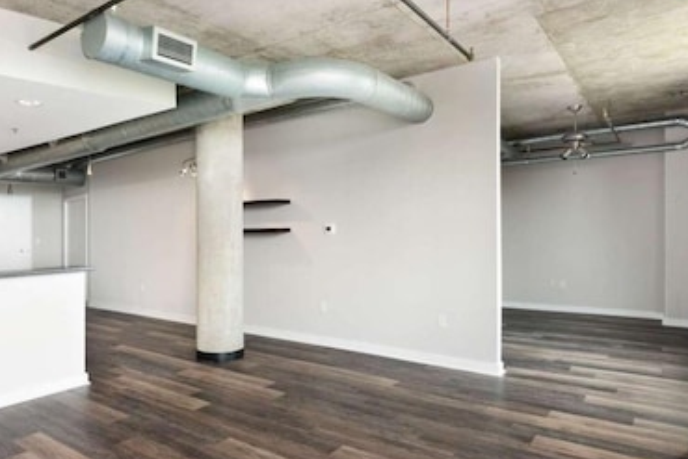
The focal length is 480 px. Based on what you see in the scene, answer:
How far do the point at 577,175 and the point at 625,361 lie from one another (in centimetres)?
415

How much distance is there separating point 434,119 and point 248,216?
2.95 meters

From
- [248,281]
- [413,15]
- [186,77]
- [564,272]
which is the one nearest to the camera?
[186,77]

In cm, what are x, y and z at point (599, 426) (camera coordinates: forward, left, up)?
(363, -178, -140)

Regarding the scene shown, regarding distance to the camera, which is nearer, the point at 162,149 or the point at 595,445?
the point at 595,445

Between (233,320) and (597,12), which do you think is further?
(233,320)

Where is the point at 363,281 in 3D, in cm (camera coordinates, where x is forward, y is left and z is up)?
(563, -18, -61)

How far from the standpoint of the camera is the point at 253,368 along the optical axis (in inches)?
190

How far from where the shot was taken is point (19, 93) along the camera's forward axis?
11.2 feet

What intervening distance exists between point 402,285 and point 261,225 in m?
2.26

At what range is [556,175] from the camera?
897cm

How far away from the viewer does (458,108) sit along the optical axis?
5.03 metres

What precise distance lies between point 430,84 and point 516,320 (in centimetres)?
431

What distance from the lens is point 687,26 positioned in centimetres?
433

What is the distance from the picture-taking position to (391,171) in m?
5.44

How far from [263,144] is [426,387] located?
12.6ft

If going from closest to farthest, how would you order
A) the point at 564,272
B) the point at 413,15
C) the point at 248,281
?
the point at 413,15 < the point at 248,281 < the point at 564,272

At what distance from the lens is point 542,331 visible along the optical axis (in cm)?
700

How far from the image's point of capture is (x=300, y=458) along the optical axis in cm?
293

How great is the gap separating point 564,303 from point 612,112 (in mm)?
3382

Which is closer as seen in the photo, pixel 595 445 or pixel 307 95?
pixel 595 445

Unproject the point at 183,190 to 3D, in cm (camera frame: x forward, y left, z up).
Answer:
(725, 257, 61)

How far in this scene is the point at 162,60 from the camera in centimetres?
289
